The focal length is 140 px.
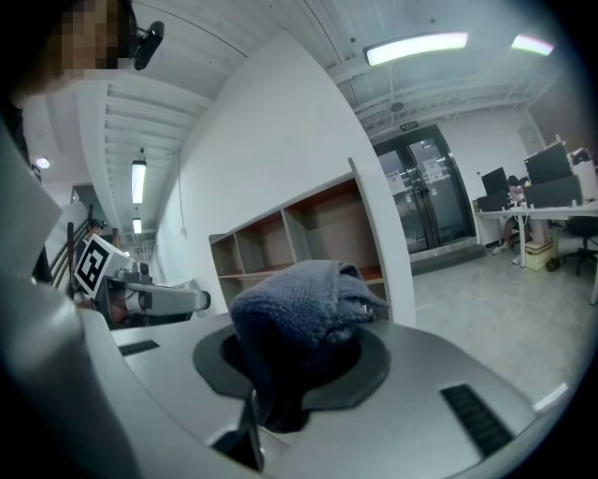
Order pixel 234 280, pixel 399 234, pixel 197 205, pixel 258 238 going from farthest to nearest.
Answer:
pixel 197 205
pixel 234 280
pixel 258 238
pixel 399 234

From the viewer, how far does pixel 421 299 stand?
1.410m

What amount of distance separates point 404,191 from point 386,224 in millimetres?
2691

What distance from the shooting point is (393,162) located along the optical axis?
2.304 m

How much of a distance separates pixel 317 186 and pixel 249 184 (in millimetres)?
413

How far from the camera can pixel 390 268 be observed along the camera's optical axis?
42.2 cm

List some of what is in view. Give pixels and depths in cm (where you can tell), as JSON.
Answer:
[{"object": "shelf", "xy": [307, 238], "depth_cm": 55.3}, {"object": "cloth", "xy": [304, 300]}]

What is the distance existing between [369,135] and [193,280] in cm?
373.9

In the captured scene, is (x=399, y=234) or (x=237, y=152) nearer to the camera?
(x=399, y=234)

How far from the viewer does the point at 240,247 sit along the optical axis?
642mm

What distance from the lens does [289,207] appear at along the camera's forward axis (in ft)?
1.537

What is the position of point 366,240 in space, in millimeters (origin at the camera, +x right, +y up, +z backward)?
(238, -18, -457)

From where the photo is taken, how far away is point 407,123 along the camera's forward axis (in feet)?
5.605

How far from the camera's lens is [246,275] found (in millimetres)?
615

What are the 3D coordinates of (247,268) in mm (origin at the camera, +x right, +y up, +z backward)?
(-239, -159, -642)

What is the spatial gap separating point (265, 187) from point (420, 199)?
2898 mm

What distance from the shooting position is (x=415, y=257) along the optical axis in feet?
7.168
